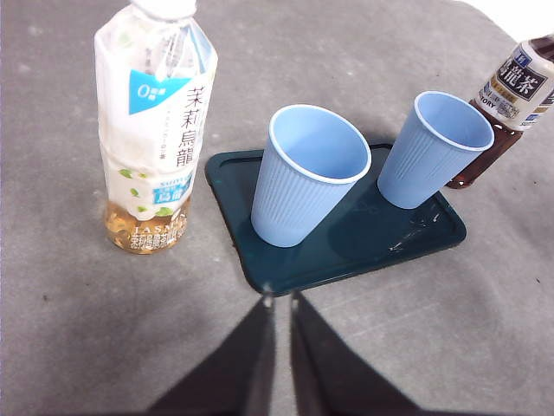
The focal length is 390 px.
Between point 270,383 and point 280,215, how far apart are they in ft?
0.70

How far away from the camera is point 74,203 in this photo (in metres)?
0.33

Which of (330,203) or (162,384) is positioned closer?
(162,384)

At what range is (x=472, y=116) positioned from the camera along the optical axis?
1.302 feet

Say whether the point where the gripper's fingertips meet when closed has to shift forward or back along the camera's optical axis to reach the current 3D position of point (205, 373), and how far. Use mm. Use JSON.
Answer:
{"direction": "back", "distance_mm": 45}

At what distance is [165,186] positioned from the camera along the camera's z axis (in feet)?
0.86

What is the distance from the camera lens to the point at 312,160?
0.35 meters

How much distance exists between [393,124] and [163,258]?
36.9cm

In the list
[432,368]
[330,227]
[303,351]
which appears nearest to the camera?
[303,351]

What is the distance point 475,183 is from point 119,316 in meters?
0.45

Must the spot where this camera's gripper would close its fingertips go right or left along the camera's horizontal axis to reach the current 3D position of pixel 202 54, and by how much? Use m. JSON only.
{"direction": "left", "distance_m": 0.044}

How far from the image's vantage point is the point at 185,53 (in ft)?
0.67

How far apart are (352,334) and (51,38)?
445 mm

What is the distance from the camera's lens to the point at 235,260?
341mm

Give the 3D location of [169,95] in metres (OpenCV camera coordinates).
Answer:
(-0.060, -0.059, 0.207)

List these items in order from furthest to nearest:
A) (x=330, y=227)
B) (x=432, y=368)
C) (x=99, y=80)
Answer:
(x=330, y=227) → (x=432, y=368) → (x=99, y=80)

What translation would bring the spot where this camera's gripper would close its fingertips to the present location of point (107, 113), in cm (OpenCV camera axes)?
(-9.6, -8.1, 9.0)

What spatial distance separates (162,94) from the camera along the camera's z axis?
0.20m

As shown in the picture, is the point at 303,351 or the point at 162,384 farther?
the point at 162,384

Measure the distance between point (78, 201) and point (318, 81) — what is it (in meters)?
0.36

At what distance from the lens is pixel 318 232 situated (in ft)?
1.25

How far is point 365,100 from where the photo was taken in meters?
0.56

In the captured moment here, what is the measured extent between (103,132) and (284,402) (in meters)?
0.22

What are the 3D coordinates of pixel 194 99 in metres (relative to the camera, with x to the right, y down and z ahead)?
(-0.050, -0.061, 0.219)

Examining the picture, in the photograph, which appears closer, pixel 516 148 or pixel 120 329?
pixel 120 329

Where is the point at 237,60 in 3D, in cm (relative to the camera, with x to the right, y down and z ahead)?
(-6.1, -19.8, 52.4)

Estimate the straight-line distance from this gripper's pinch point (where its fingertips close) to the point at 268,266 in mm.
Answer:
219
